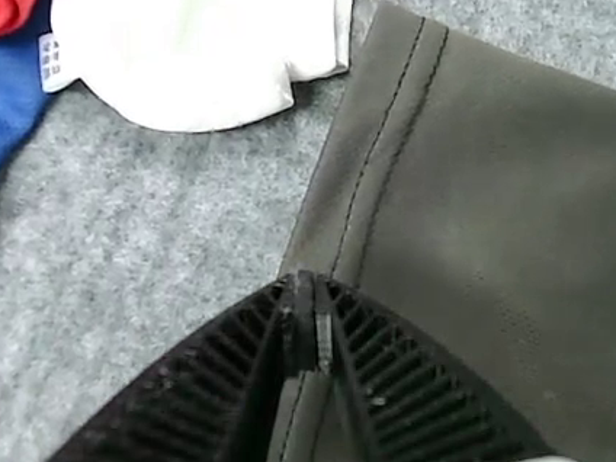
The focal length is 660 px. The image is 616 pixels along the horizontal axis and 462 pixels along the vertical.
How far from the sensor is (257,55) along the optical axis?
0.497 feet

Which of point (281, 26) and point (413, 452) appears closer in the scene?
point (413, 452)

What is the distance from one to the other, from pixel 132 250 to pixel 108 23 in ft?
0.173

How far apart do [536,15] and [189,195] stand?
0.336 feet

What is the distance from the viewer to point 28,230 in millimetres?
162

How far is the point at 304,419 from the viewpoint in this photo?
0.144 metres

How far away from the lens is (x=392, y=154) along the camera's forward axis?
0.513 ft

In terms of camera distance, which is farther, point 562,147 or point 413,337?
point 562,147

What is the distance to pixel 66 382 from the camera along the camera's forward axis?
0.158 metres

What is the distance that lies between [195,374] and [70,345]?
70 mm

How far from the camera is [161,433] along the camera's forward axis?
90mm

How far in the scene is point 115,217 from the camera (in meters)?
0.162

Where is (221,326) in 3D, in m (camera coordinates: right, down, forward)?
(-0.014, 0.016, 0.112)

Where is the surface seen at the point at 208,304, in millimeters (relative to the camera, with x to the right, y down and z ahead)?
(-24, 17, 160)

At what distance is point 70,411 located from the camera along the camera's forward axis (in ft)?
0.516

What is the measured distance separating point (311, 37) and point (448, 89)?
0.117 feet

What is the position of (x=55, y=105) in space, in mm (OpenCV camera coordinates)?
(-62, -31, 165)

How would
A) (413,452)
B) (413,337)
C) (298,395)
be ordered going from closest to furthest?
(413,452) < (413,337) < (298,395)

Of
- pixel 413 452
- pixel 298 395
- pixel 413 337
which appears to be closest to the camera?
pixel 413 452

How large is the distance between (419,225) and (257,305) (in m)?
0.053

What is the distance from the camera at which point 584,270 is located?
15.6 centimetres

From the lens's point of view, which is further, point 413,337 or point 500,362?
point 500,362
